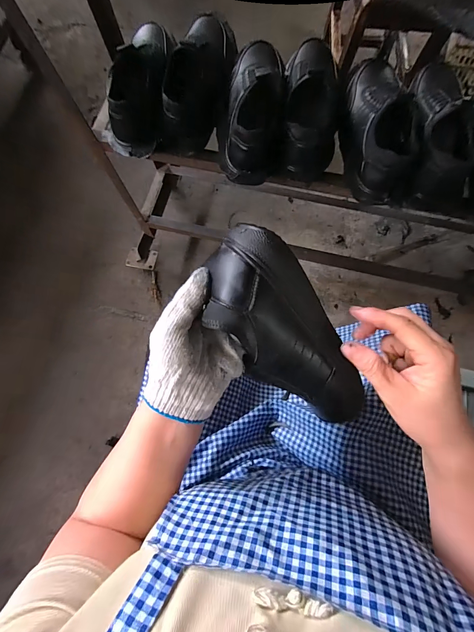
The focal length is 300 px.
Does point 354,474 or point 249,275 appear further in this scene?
point 354,474

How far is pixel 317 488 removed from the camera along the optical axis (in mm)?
306

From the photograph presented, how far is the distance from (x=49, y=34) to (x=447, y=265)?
197.7cm

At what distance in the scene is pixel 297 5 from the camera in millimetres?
1141

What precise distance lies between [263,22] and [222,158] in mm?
1107

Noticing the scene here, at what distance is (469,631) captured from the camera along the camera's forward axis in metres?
0.19

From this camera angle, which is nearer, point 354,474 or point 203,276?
point 203,276

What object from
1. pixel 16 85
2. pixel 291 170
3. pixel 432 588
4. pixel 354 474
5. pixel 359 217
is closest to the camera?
pixel 432 588

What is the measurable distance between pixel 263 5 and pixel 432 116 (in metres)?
1.12

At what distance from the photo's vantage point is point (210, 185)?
114.6 cm

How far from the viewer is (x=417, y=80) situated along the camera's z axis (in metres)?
0.58

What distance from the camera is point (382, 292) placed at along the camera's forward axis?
1028 millimetres

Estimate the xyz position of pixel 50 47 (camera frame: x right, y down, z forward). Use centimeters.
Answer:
(-86.0, -124.2, 140.3)

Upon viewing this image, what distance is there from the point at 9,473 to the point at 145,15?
6.980ft

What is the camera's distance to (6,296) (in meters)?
1.45

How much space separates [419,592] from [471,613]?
0.112 ft

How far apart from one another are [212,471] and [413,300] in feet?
3.01

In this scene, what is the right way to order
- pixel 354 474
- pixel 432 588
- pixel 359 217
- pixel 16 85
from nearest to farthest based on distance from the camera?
pixel 432 588 < pixel 354 474 < pixel 359 217 < pixel 16 85

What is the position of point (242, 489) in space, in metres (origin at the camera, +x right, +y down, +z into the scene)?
(0.006, 0.166, 0.291)

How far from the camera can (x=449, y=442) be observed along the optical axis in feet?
0.81

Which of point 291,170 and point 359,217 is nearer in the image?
point 291,170

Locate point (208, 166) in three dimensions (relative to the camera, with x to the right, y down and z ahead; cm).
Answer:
(-5.7, -30.1, 61.1)

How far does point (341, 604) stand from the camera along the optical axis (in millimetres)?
193
